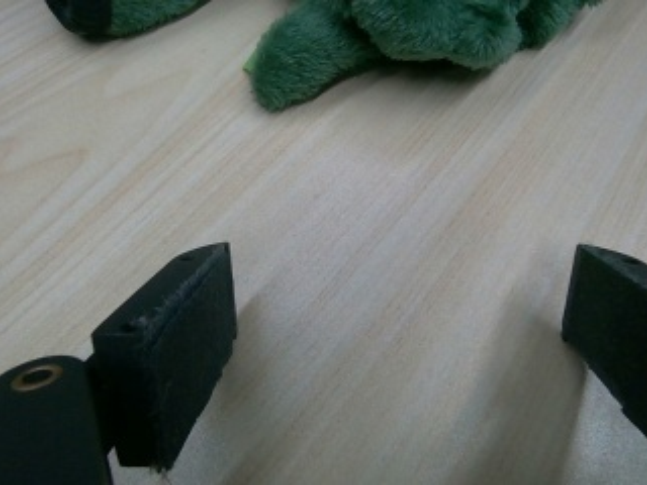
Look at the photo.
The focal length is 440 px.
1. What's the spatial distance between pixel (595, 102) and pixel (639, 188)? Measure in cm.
3.4cm
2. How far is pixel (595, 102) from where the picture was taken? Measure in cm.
13.2cm
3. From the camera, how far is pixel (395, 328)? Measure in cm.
10.3cm
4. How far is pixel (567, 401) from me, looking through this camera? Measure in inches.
3.6in
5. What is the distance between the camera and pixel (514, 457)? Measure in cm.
8.8cm
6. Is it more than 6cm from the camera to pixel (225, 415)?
yes
